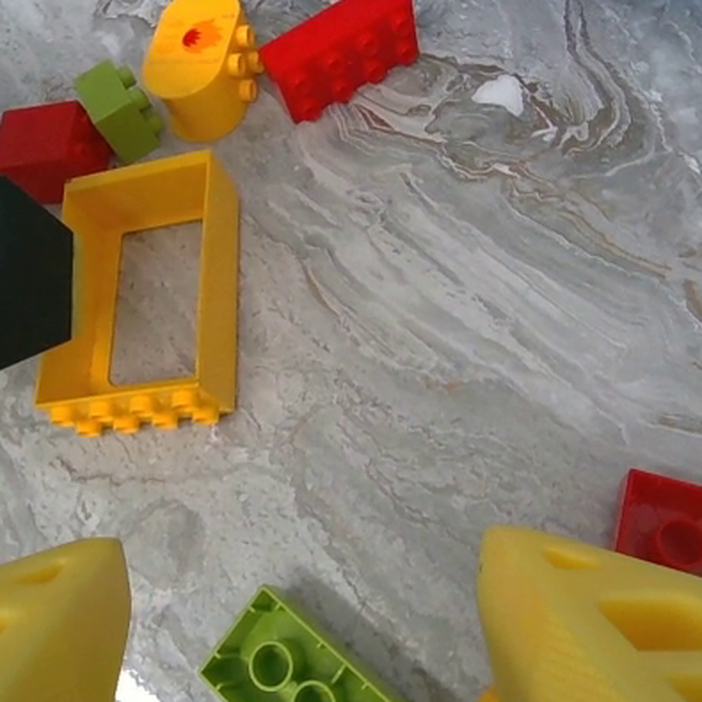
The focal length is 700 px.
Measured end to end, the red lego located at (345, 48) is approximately 64 mm.
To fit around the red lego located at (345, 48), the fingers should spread 33 mm.
